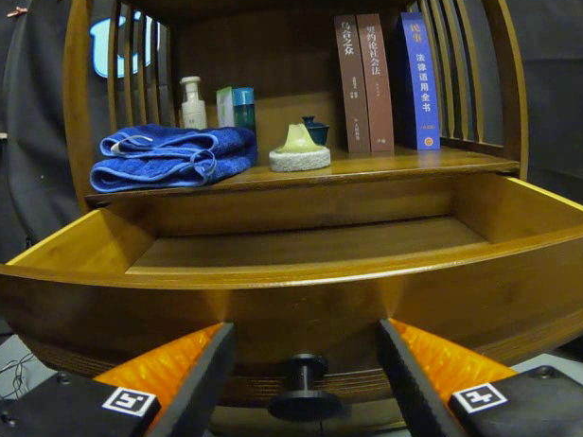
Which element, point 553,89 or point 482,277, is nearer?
point 482,277

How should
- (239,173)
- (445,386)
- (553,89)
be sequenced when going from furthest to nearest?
(553,89) > (239,173) > (445,386)

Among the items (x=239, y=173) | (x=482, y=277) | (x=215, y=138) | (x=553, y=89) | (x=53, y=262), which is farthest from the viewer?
(x=553, y=89)

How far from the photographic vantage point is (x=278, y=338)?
137mm

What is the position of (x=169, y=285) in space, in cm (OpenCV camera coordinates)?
(-5.6, 3.5, 13.2)

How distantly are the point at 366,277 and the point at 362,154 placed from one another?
35.8 cm

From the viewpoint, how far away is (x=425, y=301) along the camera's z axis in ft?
0.42

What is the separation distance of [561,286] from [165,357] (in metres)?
0.21

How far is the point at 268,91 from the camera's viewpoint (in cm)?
59.3

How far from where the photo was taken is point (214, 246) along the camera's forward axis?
0.43 m

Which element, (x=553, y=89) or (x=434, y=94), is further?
(x=553, y=89)

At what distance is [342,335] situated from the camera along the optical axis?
0.14 metres

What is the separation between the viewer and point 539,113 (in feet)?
2.10

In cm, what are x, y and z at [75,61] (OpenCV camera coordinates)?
(-28.1, -22.1, 27.0)

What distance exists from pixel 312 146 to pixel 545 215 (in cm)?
27.3

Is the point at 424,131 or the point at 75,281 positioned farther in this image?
the point at 424,131

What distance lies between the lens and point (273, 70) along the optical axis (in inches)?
22.67

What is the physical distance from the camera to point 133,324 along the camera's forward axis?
5.48 inches

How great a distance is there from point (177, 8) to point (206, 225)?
1.618ft

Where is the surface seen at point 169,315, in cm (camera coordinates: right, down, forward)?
(-5.9, 5.4, 13.5)

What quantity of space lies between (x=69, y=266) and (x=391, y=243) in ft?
1.25

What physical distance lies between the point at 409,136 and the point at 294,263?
0.31m

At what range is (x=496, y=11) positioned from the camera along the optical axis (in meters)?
0.23
